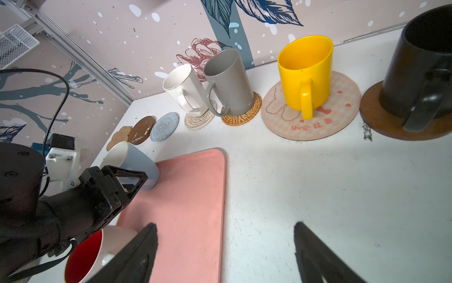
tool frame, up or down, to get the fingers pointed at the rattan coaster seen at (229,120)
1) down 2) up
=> 1) down
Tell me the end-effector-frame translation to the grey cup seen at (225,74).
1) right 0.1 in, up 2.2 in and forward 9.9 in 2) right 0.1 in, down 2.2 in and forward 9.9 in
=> 1) right 0.1 in, up 2.2 in and forward 9.9 in
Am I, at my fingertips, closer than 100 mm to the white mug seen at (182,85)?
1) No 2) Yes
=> 1) No
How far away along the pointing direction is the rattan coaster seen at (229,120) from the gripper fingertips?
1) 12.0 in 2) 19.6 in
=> 1) 12.0 in
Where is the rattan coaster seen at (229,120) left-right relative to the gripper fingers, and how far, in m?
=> right 0.015 m
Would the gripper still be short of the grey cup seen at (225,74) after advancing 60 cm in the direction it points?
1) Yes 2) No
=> 2) No
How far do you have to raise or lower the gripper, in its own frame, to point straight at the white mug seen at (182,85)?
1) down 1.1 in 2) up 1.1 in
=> 2) up 1.1 in
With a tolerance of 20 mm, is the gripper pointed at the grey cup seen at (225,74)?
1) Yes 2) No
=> 2) No
